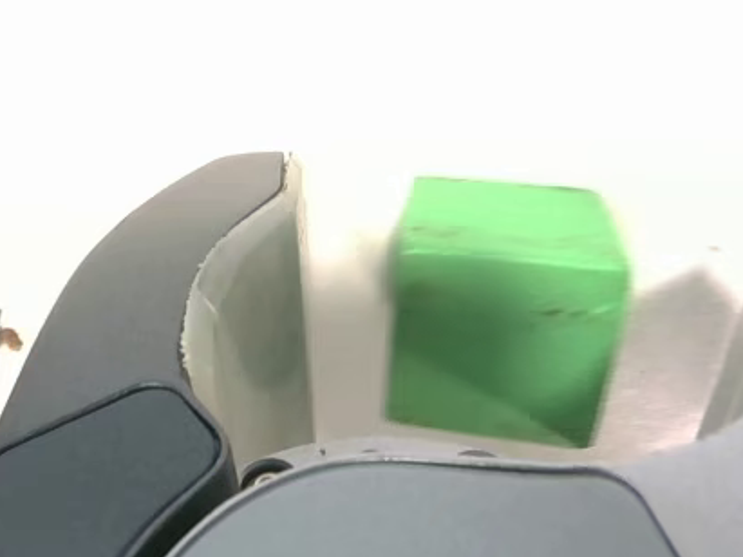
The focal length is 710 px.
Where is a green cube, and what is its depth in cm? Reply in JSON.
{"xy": [512, 279], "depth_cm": 12.4}
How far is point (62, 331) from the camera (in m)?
0.084
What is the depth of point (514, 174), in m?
0.158
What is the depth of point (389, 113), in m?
0.159
